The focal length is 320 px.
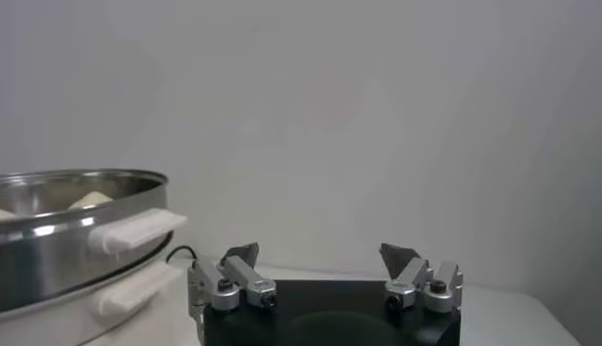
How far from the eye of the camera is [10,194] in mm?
461

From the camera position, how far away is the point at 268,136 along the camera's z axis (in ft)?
2.033

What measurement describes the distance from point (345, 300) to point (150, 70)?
0.667 m

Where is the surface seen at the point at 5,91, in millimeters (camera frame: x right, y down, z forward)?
(-698, -192, 764)

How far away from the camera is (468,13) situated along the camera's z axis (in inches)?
19.86

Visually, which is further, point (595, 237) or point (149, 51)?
point (149, 51)

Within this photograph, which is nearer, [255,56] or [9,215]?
[9,215]

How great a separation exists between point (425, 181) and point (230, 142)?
0.374 meters

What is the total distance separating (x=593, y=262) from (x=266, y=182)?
0.578 m

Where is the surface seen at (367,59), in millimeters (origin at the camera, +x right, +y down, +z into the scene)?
(115, -197, 554)

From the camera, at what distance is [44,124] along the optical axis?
2.455 ft

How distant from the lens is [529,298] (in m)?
0.530

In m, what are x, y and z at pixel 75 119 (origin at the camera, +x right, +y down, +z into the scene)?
(-0.507, -0.121, 0.724)

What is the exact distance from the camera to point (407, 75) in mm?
542

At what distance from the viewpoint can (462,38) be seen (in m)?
0.513

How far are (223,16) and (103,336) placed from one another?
546mm

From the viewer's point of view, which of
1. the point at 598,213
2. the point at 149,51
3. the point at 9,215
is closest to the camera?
the point at 9,215

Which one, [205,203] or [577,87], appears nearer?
[577,87]

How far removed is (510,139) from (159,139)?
66.2 cm

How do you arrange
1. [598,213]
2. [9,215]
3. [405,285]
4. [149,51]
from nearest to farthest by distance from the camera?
[405,285]
[9,215]
[598,213]
[149,51]

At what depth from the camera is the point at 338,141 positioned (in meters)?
0.588

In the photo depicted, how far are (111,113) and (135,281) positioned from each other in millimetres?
512

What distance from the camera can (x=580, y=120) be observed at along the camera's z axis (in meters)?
0.490
